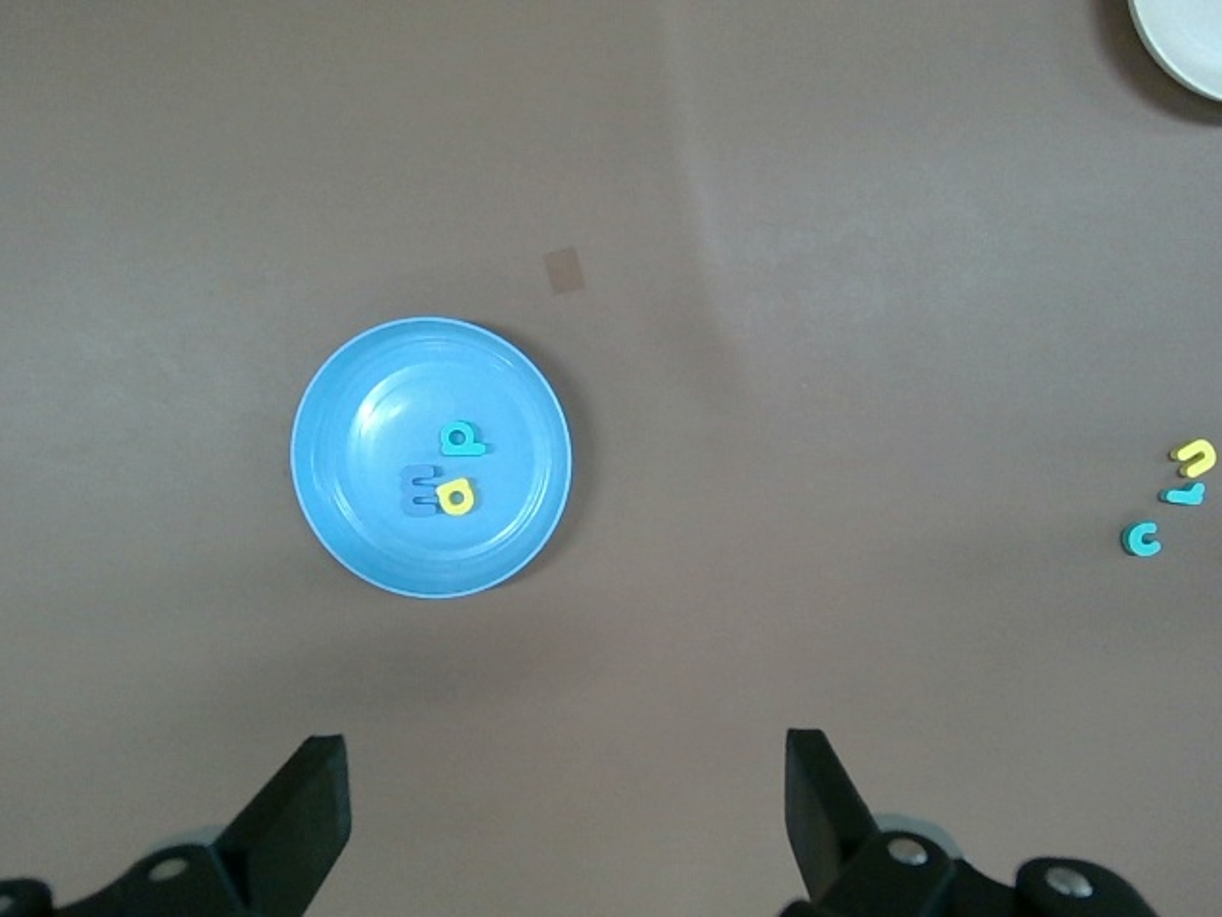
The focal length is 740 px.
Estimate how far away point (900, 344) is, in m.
0.528
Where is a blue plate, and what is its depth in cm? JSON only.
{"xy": [363, 476], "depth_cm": 53.8}
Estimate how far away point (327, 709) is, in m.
0.564
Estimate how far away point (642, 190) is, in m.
0.519
